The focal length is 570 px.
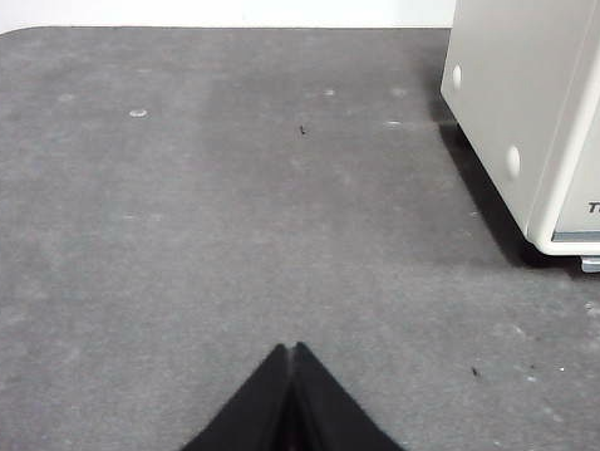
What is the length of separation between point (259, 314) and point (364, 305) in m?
0.056

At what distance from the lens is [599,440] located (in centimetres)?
24.1

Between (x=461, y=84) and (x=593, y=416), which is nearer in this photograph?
(x=593, y=416)

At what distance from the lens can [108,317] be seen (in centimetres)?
29.3

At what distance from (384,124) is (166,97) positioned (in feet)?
0.665

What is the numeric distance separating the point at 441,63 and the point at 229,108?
0.806ft

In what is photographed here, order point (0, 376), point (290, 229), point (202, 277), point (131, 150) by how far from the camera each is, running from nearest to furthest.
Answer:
point (0, 376) < point (202, 277) < point (290, 229) < point (131, 150)

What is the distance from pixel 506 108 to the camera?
330mm

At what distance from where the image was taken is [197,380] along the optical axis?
261mm

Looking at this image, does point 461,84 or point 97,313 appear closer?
point 97,313

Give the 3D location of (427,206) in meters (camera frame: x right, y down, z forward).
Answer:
(0.085, -0.013, 0.383)

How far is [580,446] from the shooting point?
238 mm

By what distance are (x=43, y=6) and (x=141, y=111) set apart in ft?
0.964

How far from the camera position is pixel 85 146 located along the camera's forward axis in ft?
1.456

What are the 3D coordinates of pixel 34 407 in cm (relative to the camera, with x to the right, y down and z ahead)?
(-11.5, 7.9, 24.8)

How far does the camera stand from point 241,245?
0.344 meters

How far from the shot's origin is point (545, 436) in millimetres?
241

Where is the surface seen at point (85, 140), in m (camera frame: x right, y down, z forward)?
(-0.170, -0.068, 0.452)

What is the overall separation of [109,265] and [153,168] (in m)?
0.112

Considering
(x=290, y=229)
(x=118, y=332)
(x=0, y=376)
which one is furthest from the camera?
(x=290, y=229)

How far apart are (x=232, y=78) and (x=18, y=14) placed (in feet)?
1.028

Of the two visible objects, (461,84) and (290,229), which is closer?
(290,229)

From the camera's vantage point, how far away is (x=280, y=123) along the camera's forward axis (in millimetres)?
484
